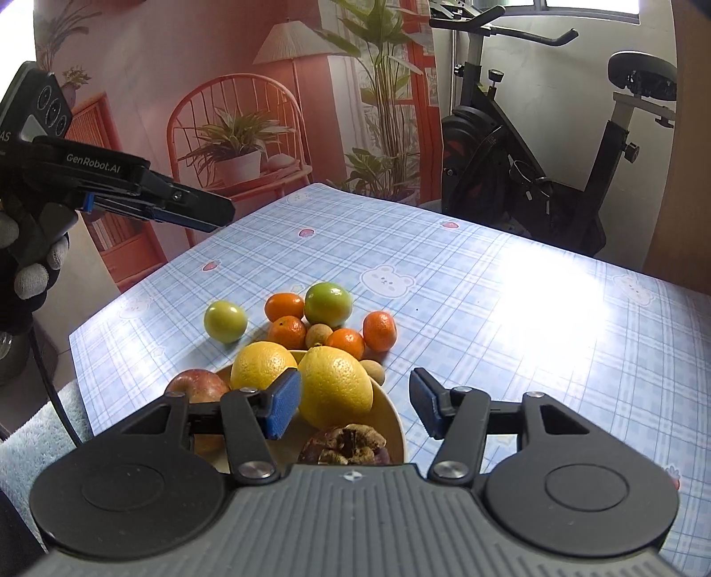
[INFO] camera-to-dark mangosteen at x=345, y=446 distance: 0.177 m
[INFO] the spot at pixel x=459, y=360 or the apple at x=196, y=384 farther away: The spot at pixel x=459, y=360
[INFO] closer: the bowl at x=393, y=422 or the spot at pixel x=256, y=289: The bowl at x=393, y=422
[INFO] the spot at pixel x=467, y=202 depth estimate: 1.271 m
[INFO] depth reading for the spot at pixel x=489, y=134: 0.990 m
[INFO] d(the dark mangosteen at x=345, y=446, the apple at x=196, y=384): 0.125 m
